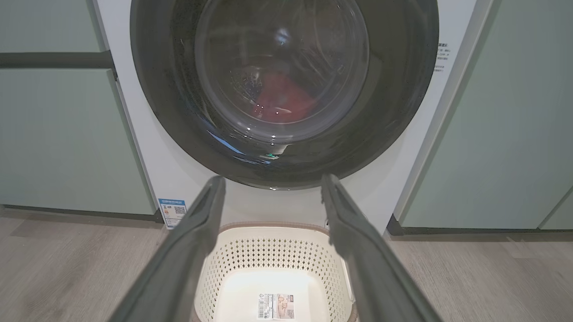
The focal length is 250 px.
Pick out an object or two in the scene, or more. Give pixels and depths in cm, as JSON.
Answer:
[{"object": "clothes", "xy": [284, 99], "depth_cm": 48.2}]

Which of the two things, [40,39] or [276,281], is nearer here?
[40,39]

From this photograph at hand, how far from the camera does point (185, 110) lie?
0.444m

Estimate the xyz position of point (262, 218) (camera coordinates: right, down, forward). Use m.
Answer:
(-0.063, 0.150, 0.645)

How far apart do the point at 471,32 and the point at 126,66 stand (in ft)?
1.943

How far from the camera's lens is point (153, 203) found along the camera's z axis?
64.6cm

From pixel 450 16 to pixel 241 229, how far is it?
55.4 cm

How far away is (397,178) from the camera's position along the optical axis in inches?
21.91

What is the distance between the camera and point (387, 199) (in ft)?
1.956

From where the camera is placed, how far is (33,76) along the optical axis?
42.9cm

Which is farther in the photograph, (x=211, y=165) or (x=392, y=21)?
(x=211, y=165)

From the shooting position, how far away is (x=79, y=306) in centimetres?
55.0

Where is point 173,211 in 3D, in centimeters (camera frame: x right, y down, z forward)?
(-29.8, 13.2, 64.2)

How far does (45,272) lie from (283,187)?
2.234ft

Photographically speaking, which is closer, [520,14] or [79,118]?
[520,14]

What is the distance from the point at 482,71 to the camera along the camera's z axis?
0.421 m

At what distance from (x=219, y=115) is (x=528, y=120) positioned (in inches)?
24.22

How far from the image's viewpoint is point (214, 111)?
1.557 ft
